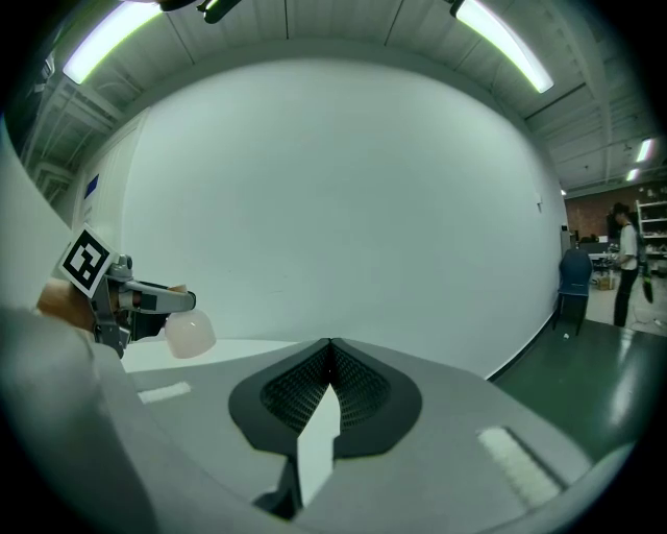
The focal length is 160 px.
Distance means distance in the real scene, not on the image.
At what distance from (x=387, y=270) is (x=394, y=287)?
2.65 inches

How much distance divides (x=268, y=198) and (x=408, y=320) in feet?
2.19

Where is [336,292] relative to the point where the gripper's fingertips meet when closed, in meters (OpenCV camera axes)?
(0.015, 0.036, 0.411)

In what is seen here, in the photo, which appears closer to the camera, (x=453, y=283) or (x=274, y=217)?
(x=274, y=217)

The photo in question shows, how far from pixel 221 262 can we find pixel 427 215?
778mm

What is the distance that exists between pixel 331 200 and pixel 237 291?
0.44 metres

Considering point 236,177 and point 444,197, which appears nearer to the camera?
point 236,177

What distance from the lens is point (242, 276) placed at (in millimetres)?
480

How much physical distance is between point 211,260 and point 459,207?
1.02 m

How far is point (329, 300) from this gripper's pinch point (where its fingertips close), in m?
0.41

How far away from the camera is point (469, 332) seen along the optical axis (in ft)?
1.95

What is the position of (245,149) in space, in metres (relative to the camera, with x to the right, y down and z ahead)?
(-0.333, -0.438, 0.472)

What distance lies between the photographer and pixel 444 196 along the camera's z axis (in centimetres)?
56.2

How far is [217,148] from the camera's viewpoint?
45.8 centimetres

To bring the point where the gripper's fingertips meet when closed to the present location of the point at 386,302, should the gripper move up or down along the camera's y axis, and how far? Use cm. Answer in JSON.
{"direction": "down", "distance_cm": 8.0}

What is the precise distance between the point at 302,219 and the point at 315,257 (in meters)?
0.13

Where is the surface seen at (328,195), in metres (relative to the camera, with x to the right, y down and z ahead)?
(-0.017, -0.238, 0.511)

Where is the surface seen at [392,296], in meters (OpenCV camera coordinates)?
(0.210, 0.112, 0.542)

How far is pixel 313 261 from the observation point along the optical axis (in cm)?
50.7

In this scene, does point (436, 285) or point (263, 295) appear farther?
point (436, 285)

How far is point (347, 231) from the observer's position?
519 mm

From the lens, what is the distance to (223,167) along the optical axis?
1.522 feet

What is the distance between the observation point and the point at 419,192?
549 mm

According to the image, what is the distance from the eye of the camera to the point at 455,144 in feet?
1.87

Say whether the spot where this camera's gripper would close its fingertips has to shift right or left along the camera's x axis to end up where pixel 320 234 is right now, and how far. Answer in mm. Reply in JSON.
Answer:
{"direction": "left", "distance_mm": 36}
